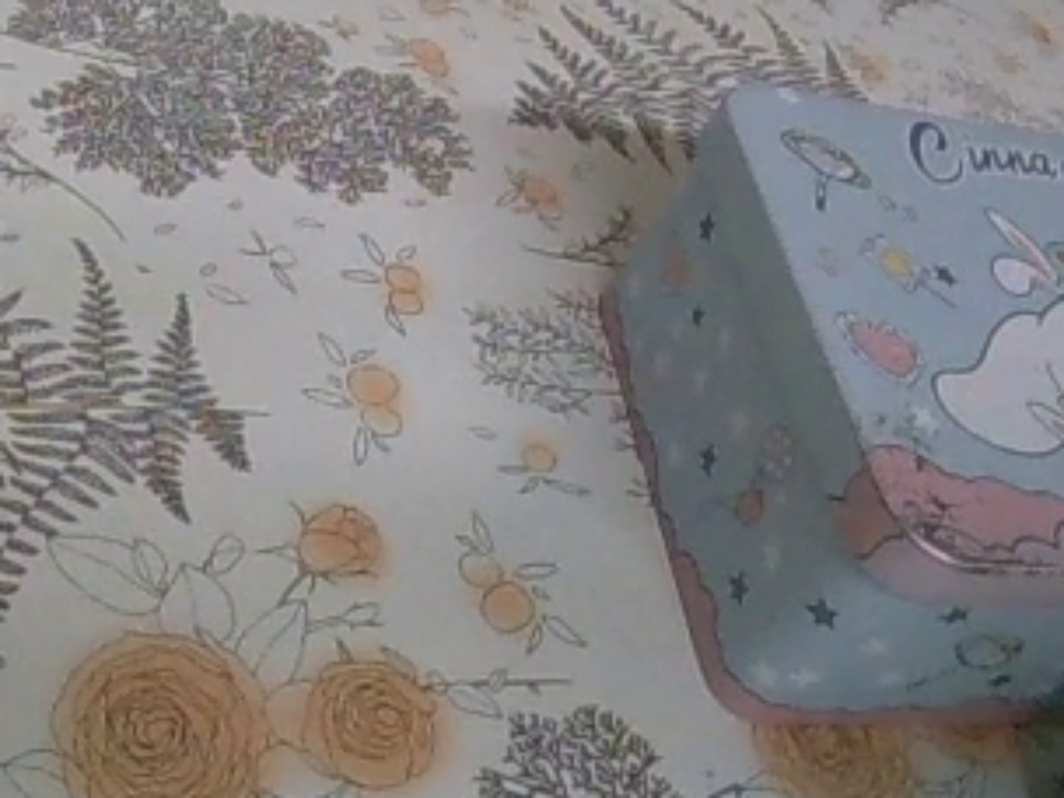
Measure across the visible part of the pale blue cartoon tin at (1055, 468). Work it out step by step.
True span ≈ 14.0 cm
Endpoints: (1055, 138), (1055, 705)
Apparent span = 705 - 138 = 567 px
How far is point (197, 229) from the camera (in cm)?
33.9
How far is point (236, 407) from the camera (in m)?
0.307
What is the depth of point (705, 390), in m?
0.309
